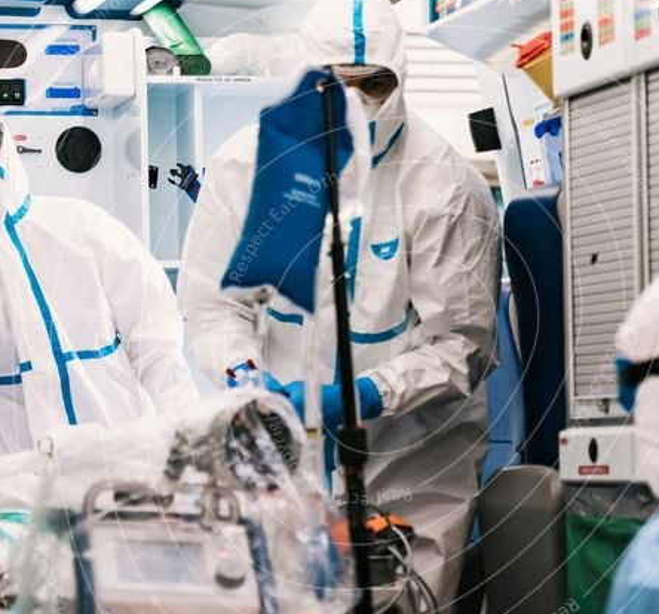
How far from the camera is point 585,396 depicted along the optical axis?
3169mm

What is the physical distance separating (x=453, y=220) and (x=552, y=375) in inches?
18.0

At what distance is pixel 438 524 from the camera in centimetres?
345

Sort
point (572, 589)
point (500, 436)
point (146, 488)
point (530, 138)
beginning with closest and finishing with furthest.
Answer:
point (146, 488) < point (572, 589) < point (500, 436) < point (530, 138)

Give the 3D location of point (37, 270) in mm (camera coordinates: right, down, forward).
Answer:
(-705, -87, 3797)

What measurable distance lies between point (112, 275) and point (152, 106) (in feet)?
1.42

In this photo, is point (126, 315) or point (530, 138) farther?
point (530, 138)

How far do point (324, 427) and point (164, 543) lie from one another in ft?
2.29

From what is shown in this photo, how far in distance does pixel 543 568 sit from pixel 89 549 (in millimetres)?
1076

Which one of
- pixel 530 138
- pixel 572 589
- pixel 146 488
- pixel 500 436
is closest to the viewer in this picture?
pixel 146 488

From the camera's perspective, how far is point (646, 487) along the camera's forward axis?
296 cm

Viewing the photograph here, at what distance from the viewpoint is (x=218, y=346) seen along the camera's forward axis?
10.7ft

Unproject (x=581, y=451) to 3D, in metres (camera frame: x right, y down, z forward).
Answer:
(0.51, 0.29, 3.12)

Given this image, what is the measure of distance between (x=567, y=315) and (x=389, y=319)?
390 millimetres

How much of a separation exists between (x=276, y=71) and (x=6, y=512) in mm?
1069

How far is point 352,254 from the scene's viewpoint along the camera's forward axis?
331 cm

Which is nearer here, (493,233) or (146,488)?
(146,488)

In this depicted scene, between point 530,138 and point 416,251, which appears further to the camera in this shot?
point 530,138

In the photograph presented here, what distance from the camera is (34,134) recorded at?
12.9ft

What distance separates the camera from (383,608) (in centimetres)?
298

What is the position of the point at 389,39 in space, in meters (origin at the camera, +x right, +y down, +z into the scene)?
(0.13, -0.57, 3.31)

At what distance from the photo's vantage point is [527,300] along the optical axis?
3.59 metres

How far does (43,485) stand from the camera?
2703mm
